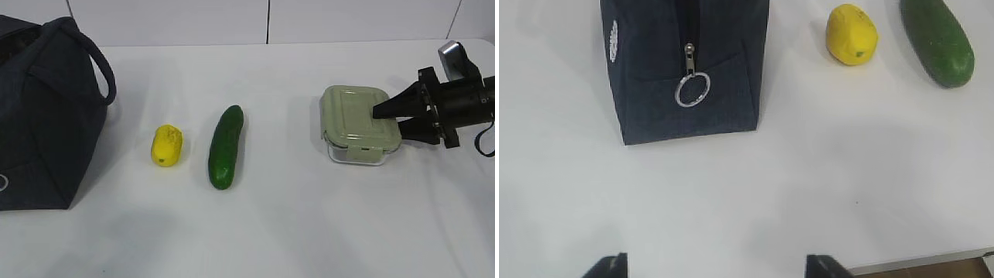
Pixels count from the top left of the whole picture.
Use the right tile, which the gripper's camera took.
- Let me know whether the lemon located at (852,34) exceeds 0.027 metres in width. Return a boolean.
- true
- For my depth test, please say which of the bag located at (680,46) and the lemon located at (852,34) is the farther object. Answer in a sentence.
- The lemon is further away.
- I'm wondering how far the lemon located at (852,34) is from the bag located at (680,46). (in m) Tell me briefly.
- roughly 0.204 metres
